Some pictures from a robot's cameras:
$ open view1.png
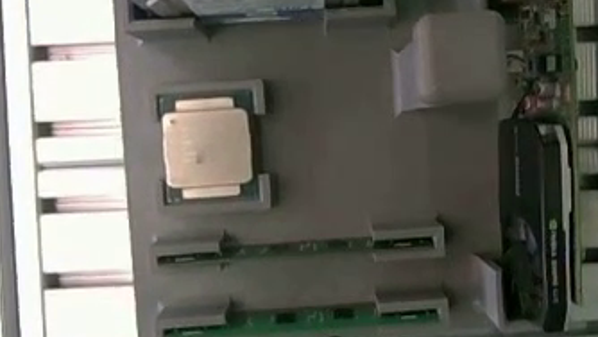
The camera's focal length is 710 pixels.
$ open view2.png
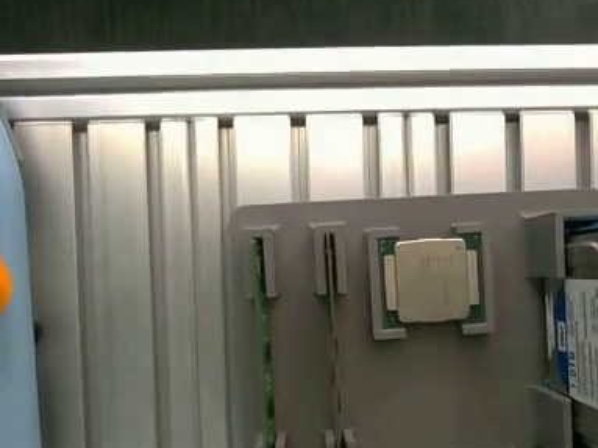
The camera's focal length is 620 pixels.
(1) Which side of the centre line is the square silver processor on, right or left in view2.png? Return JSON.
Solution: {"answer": "right"}
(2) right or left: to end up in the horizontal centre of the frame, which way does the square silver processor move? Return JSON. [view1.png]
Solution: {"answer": "right"}
